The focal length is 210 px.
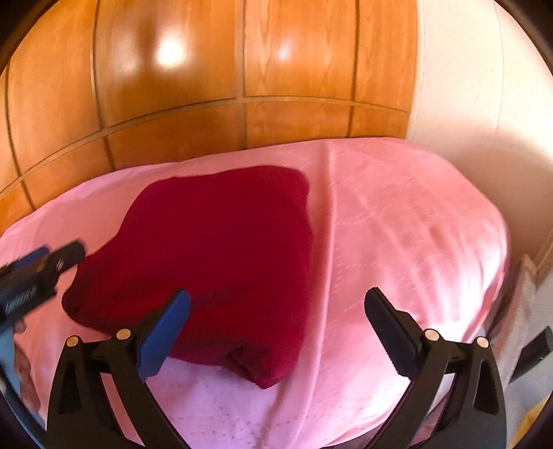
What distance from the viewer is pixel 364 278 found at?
0.219m

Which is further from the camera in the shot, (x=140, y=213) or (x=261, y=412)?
(x=140, y=213)

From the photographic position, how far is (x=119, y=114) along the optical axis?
0.373 meters

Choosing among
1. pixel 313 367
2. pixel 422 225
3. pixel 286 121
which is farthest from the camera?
pixel 286 121

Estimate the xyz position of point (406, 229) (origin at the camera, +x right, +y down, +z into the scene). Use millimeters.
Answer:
(203, -2, 288)

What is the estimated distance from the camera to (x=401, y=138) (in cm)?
77.0

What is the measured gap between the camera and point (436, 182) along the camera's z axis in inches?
16.83

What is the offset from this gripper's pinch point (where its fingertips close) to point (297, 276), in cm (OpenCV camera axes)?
(1.7, 0.1, 4.3)

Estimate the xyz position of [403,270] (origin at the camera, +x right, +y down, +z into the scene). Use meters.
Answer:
(0.158, 0.049, 0.228)

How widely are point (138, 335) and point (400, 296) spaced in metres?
0.237

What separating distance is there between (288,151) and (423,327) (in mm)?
471

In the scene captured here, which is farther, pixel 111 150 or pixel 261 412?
pixel 111 150

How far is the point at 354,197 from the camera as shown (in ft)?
1.149

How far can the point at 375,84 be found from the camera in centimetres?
57.3

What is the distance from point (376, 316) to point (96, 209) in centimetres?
48.3

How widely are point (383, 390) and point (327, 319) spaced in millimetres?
88

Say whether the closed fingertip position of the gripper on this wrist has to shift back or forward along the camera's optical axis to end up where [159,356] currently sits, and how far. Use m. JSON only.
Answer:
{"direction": "back", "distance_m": 0.061}

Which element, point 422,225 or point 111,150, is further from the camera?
point 111,150

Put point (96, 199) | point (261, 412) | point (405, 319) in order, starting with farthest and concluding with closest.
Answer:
point (96, 199), point (261, 412), point (405, 319)

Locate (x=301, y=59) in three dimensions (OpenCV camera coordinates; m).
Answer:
(0.073, -0.487, 0.458)

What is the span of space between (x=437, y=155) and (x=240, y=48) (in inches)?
28.07

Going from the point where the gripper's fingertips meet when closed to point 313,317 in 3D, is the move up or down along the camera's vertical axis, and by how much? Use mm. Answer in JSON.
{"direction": "down", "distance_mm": 41}

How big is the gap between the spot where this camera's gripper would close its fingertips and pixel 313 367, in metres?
0.081

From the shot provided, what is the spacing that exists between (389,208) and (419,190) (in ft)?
0.463

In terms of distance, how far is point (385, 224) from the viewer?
11.64 inches

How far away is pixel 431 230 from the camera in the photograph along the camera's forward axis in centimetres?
28.8

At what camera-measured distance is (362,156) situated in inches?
19.43
